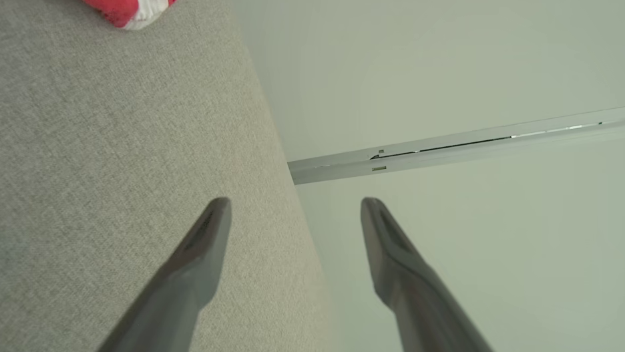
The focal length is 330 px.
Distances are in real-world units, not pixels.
<question>distance between the spot at [610, 28] and the spot at [340, 49]? Tell me briefly.</question>
<answer>Around 48.6 cm.</answer>
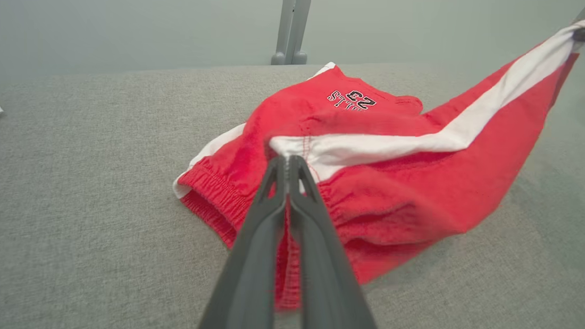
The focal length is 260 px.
<question>distance between the spot at [77, 19] and the spot at [168, 31]? Tell me briefly.</question>
<answer>Around 17.4 cm.</answer>
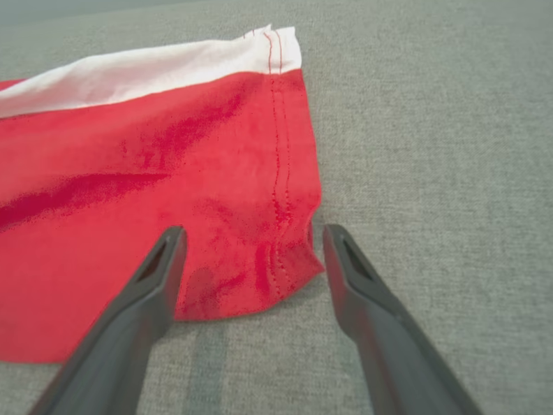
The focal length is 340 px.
<question>distance between the spot at [513, 135] and the spot at [276, 250]? Tell me briefly.</question>
<answer>Around 12.6 cm.</answer>
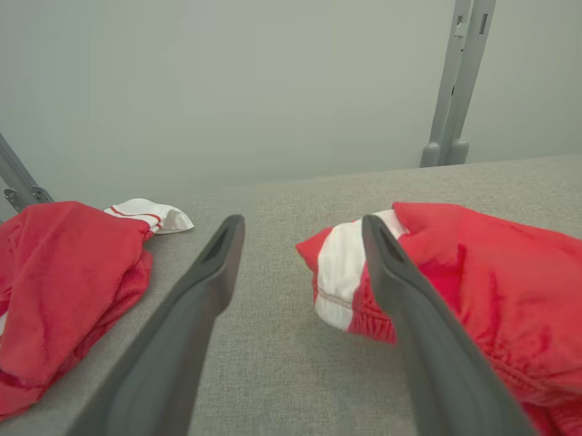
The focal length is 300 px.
<question>distance between the spot at [239, 150] and the spot at [498, 34]? Tell me briefly.</question>
<answer>Around 57.6 cm.</answer>
